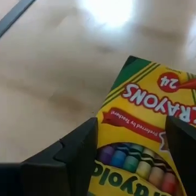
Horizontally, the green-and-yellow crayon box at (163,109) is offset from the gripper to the right.
